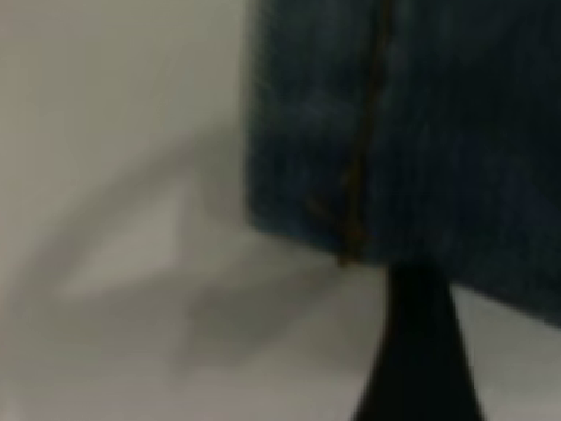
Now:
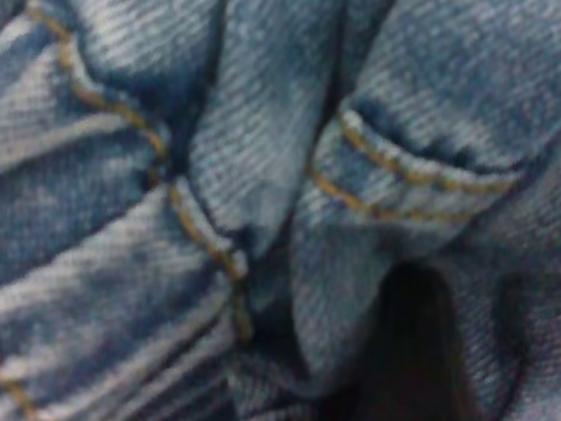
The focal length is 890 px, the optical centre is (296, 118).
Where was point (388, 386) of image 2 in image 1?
on the gripper
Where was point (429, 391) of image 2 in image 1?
on the gripper
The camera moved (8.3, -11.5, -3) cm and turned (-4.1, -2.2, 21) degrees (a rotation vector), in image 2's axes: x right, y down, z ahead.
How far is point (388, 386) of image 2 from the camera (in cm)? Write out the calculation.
Same point in image 1: it moves with the camera, so can't triangulate
Depth: about 9.3 cm
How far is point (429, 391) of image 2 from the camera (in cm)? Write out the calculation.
Same point in image 1: it moves with the camera, so can't triangulate
Depth: about 9.2 cm
